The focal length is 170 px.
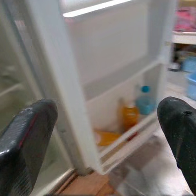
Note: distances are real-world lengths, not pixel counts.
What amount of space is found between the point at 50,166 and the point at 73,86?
444 mm

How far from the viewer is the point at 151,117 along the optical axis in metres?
0.643

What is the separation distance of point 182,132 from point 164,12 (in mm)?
469

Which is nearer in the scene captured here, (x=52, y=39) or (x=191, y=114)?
(x=191, y=114)

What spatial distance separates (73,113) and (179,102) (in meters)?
0.346

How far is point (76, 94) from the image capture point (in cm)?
37.2

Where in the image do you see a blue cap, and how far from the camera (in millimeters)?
[145, 88], 597 millimeters

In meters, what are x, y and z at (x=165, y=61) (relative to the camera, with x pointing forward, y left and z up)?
(0.535, -0.220, 0.119)

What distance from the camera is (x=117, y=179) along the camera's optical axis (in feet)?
2.690

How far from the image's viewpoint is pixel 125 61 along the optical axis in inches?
20.18

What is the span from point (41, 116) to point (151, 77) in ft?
1.857

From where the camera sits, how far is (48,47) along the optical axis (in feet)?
1.010

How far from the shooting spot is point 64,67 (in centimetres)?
33.3

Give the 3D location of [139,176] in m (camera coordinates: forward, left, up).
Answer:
(0.818, -0.206, -0.390)

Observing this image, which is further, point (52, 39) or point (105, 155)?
point (105, 155)

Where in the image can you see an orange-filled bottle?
(130, 116)

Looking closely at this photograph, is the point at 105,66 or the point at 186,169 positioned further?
the point at 105,66

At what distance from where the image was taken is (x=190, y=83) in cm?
113.8

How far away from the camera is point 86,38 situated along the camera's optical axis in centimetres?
39.1
